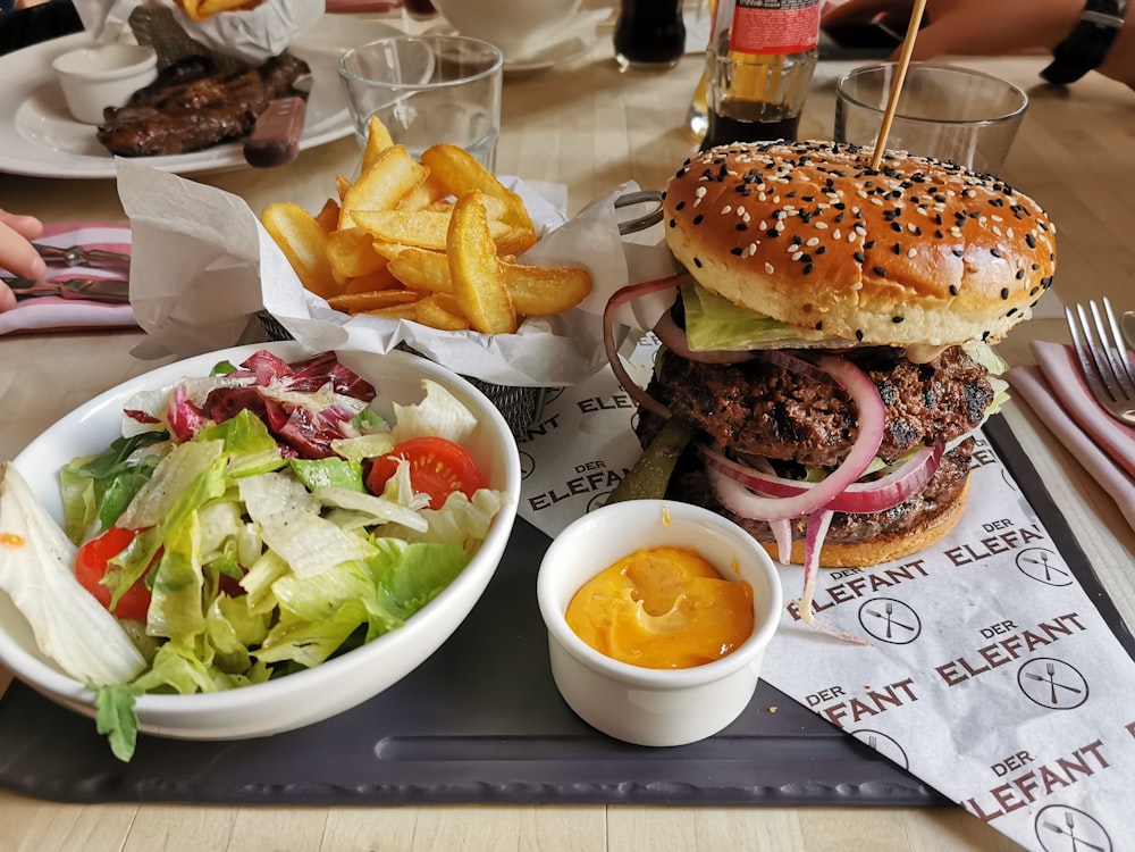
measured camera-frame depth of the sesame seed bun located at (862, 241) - 347 mm
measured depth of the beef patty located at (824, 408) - 367 mm
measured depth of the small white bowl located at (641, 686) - 313 mm
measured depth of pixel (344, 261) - 403 mm
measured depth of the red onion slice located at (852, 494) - 374 mm
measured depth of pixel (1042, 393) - 446 mm
